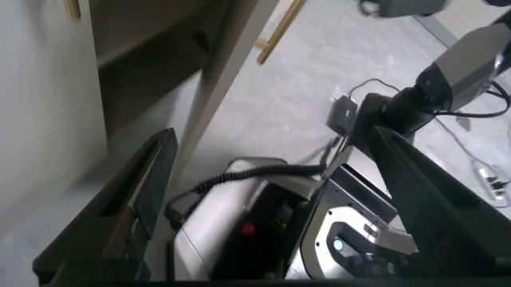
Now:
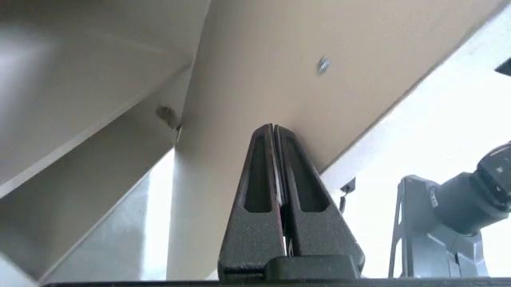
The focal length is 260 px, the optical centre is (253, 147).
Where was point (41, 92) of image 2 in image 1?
out of view
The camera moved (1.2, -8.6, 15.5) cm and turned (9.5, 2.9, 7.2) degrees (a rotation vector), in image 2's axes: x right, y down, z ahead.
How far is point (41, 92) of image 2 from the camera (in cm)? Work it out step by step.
In image 1: out of view, so can't triangulate
Estimated depth ≈ 30.5 cm
